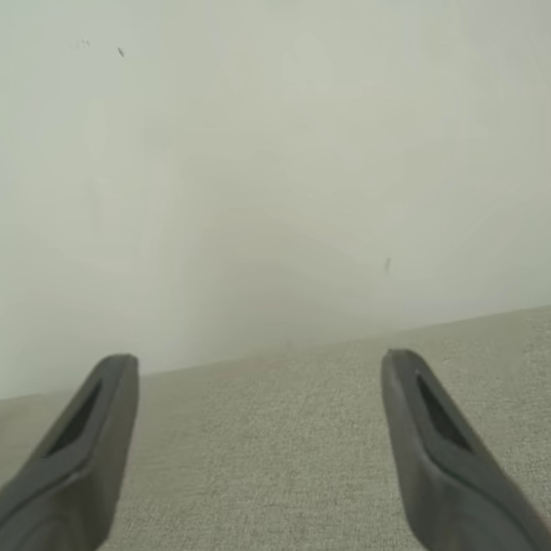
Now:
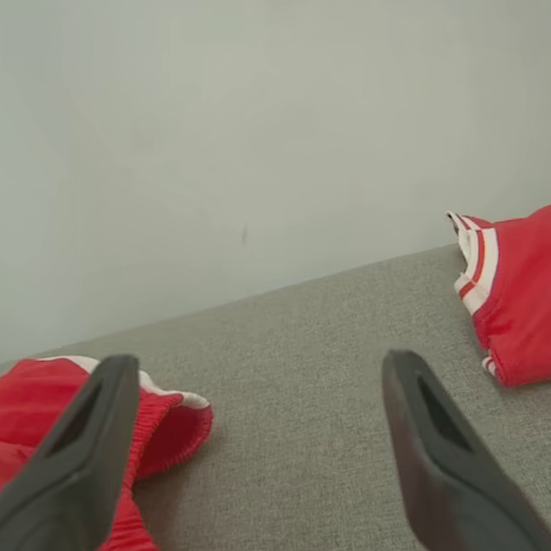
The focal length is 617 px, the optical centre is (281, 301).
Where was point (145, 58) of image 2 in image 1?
[303, 70]
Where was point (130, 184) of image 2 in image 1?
[274, 200]
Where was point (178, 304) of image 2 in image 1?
[310, 328]
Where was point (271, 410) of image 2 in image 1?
hidden
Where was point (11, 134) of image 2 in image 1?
[159, 144]
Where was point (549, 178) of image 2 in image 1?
out of view
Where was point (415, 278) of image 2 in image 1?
out of view
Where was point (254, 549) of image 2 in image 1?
out of view
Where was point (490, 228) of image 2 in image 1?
out of view
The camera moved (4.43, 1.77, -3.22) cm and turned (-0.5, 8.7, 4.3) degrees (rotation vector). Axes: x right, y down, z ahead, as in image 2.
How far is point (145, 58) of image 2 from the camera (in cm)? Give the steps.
Match in image 1: (303, 70)
Lens distortion: small
Corrected for the turn = (303, 70) rotated by (0.5, -8.7, -4.3) degrees = (191, 64)
Parallax in x = 191 - 145 = 46 px
Pixels from centre = 191 - 281 = -90 px
Depth = (focal length * move right - pixels from centre * move ahead) / parallax = (617 * 4.43 - (-90) * (-3.22)) / 46 = (2733.31 - 289.8) / 46 = 2443.51 / 46 = 53.1 cm
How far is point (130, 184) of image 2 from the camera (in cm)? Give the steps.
Match in image 1: (274, 200)
Lens distortion: small
Corrected for the turn = (274, 200) rotated by (0.5, -8.7, -4.3) degrees = (171, 197)
Parallax in x = 171 - 130 = 41 px
Pixels from centre = 171 - 281 = -110 px
Depth = (focal length * move right - pixels from centre * move ahead) / parallax = (617 * 4.43 - (-110) * (-3.22)) / 41 = (2733.31 - 354.2) / 41 = 2379.11 / 41 = 58.0 cm
